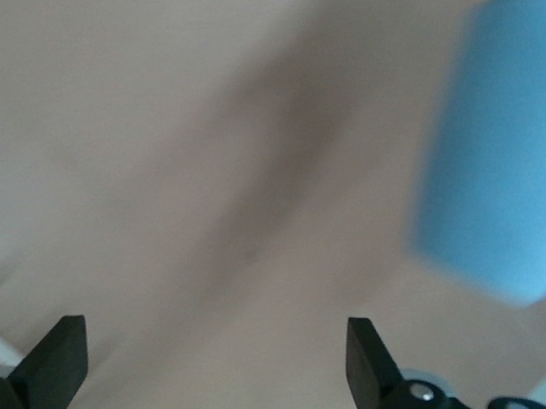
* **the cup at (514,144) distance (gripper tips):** 19.4 cm
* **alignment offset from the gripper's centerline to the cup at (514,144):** right 15.9 cm and up 7.3 cm
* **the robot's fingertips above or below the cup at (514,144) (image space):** below
